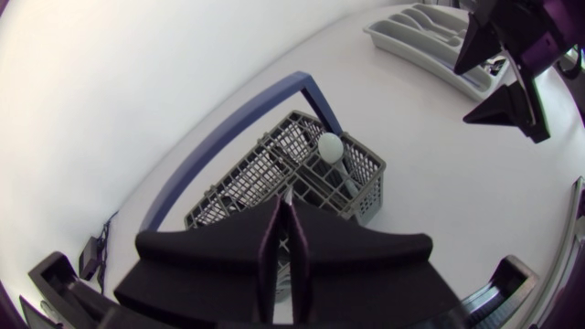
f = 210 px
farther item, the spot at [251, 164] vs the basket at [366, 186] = the spot at [251, 164]
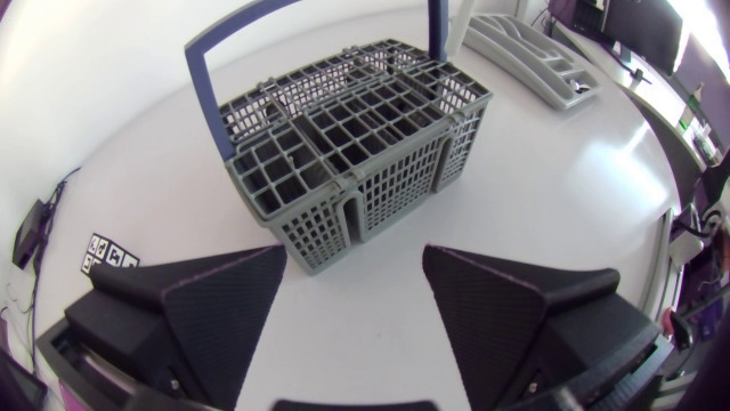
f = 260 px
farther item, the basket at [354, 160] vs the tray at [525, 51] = the tray
